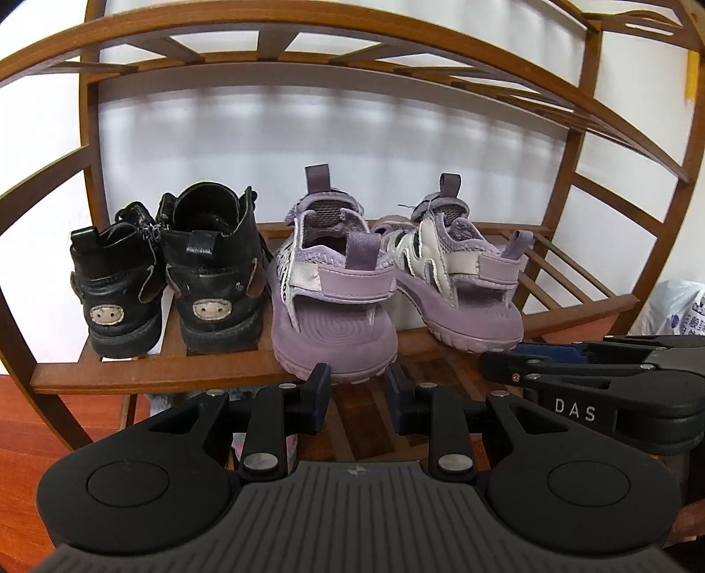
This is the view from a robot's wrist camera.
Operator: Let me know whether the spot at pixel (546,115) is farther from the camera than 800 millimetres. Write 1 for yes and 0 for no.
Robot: 0
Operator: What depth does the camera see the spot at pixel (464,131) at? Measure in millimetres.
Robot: 383 millimetres
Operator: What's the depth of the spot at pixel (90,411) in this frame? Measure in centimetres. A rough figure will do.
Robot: 37 centimetres
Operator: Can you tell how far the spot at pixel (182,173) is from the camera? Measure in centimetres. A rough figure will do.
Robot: 31 centimetres
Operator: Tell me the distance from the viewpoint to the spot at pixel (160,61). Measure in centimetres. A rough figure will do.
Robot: 21 centimetres
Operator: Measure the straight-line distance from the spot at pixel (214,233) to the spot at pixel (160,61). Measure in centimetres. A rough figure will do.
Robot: 22 centimetres
